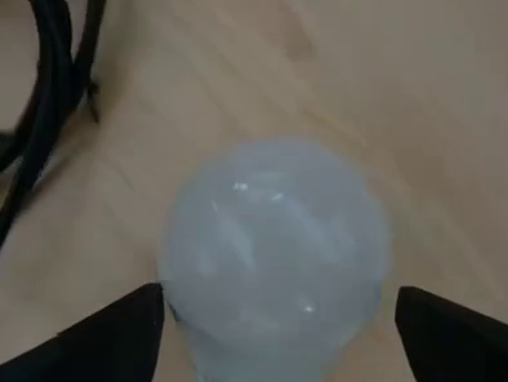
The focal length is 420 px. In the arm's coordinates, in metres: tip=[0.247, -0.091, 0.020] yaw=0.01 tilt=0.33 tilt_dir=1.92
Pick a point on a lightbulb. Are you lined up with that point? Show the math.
Lightbulb: at (268, 281)
Spot straight below the gripper: (281, 296)
Gap right in the image: about -0.003 m
Gap up in the image: about 0.005 m
Image right, in the arm's axes = (cos(yaw), sin(yaw)) = (cos(0.01), sin(0.01)) = (1.000, 0.010)
Image up, in the arm's axes = (-sin(yaw), cos(yaw)) = (-0.010, 1.000)
Move = gap right * image right + gap up * image up = -0.003 * (1.000, 0.010) + 0.005 * (-0.010, 1.000) = (-0.003, 0.005) m
Target = tip + move = (0.247, -0.091) + (-0.003, 0.005) = (0.244, -0.086) m
Length of the move = sqrt((-0.003)^2 + 0.005^2) = 0.006 m
Lined up (within 0.02 m)? 0.006 < 0.02, so yes
